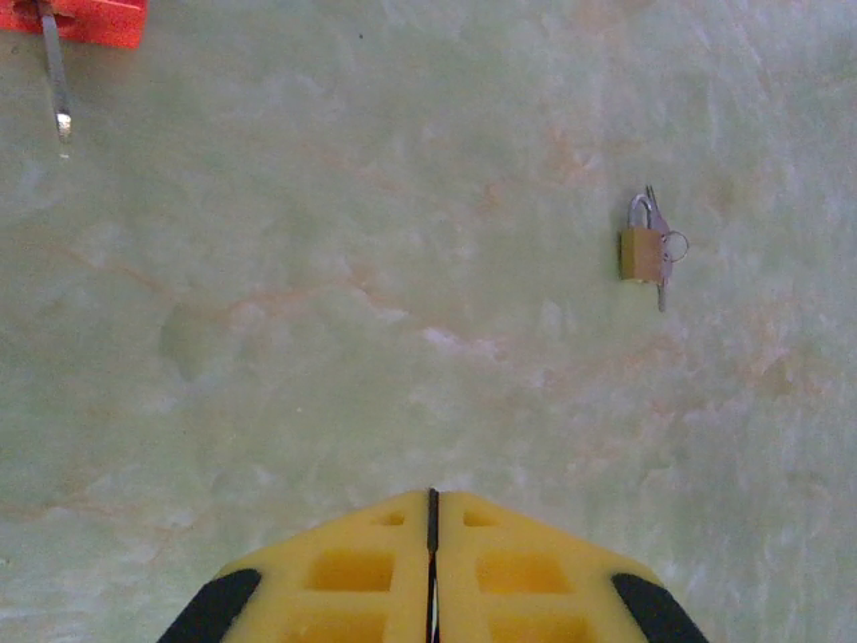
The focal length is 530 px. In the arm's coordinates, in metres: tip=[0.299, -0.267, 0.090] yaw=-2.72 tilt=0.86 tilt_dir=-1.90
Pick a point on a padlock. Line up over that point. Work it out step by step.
Padlock: pixel (640, 253)
Going straight down, the gripper lands at: (280, 436)
Error right in the picture ≈ 0.167 m
Error up in the picture ≈ 0.074 m
Picture right, in the arm's axes = (cos(yaw), sin(yaw)) = (cos(-2.72), sin(-2.72)) = (-0.912, -0.409)
Picture up, in the arm's axes = (-sin(yaw), cos(yaw)) = (0.409, -0.912)
Move = error right * picture right + error up * picture up = 0.167 * (-0.912, -0.409) + 0.074 * (0.409, -0.912) = (-0.122, -0.136) m
New position = tip + move = (0.299, -0.267) + (-0.122, -0.136) = (0.177, -0.403) m
Distance to move = sqrt((-0.122)^2 + (-0.136)^2) = 0.183 m
Lined up already (within 0.02 m)? 0.183 >= 0.02, so no
